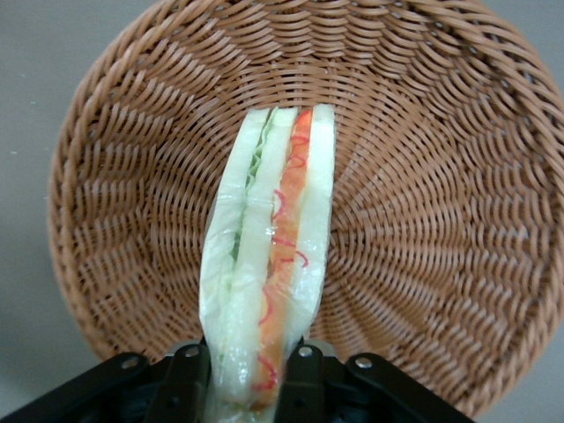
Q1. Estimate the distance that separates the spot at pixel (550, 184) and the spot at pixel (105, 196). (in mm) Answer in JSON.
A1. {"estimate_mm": 246}

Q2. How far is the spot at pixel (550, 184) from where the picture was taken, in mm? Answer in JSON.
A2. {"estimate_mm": 173}

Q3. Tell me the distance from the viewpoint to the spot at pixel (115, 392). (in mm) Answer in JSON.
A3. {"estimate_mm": 100}

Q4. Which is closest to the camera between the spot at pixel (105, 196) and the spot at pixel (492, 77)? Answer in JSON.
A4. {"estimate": "spot at pixel (492, 77)"}

